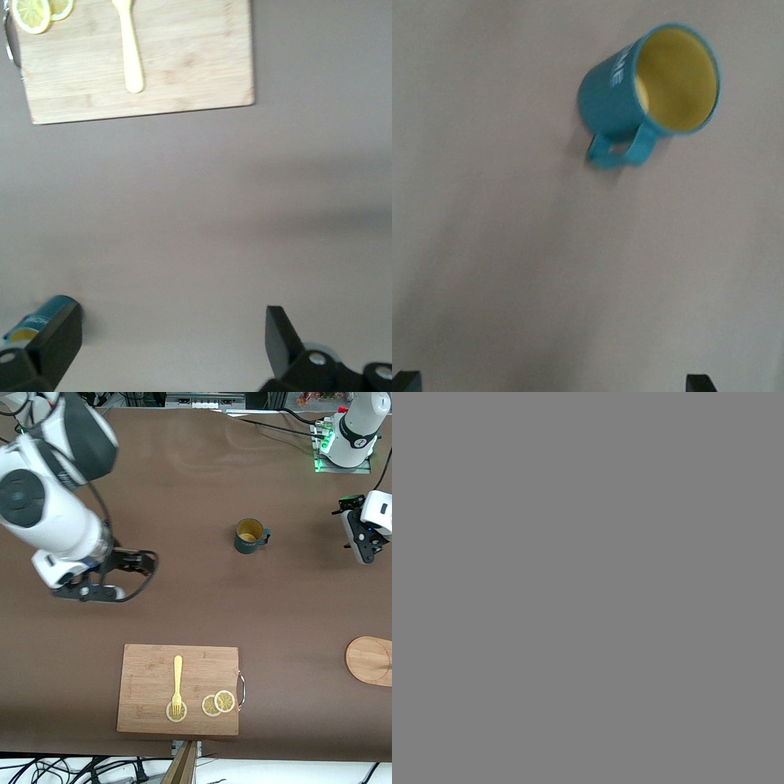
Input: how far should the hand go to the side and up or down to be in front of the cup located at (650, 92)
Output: Right by 2.7 inches, up by 5.8 inches.
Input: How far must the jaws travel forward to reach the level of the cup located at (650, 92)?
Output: ~9.3 inches.
